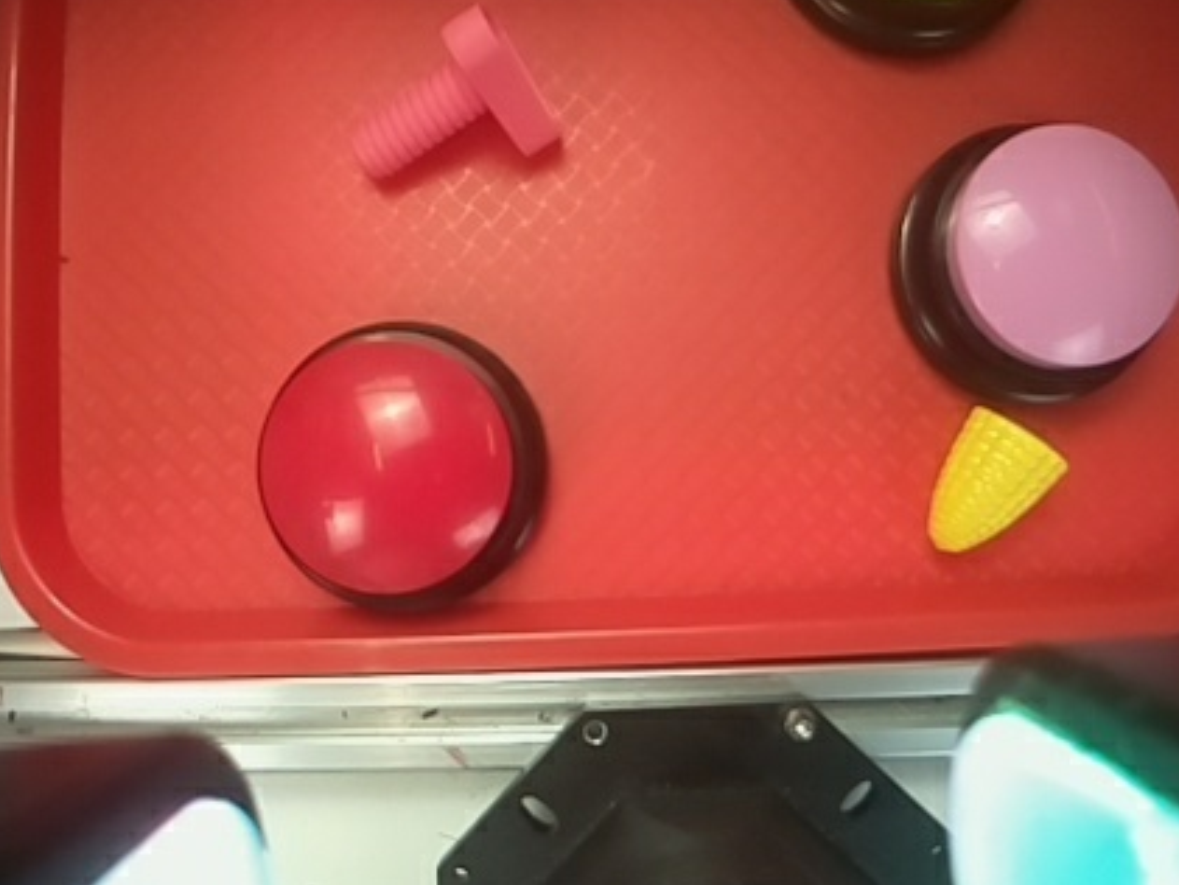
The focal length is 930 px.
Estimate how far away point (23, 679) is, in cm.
28.4
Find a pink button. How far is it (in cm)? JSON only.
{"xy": [1062, 256], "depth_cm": 26.1}
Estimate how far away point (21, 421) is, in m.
0.28
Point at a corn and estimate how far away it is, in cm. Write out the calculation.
Pixel: (998, 480)
Opposite edges: (955, 553), (1026, 429)
Apparent size = sqrt((1026 - 955)^2 + (553 - 429)^2) = 143 px
Real size ≈ 4.2 cm
Depth = focal length * real size / apparent size = 930 * 4.2 / 143 = 27.3 cm
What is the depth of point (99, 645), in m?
0.27
